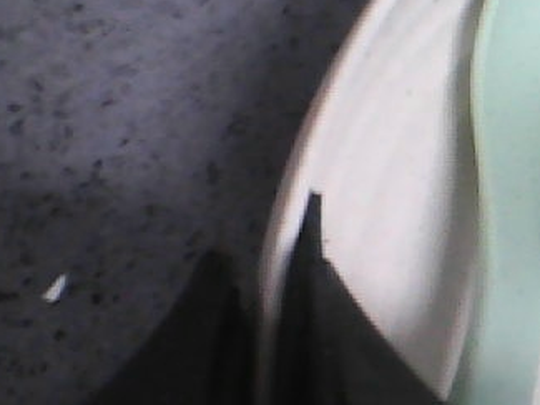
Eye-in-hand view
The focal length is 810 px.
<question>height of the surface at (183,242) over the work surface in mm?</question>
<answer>0</answer>
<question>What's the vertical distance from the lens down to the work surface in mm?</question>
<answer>139</answer>
